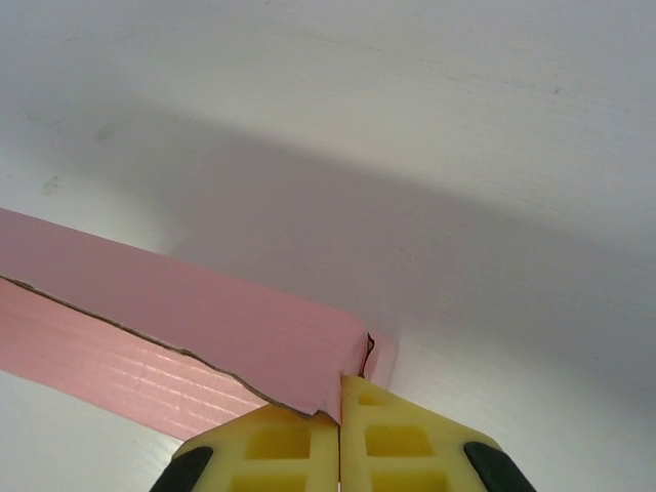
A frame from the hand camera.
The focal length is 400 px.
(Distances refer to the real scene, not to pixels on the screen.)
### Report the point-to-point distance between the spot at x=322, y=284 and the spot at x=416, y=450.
14.2 centimetres

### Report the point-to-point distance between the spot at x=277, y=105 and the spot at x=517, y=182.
14.5 centimetres

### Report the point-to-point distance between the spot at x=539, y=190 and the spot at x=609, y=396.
9.6 centimetres

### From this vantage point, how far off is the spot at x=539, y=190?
19.5 centimetres

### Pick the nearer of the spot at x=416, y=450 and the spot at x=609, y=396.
The spot at x=416, y=450

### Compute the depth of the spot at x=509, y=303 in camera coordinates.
18.6 centimetres

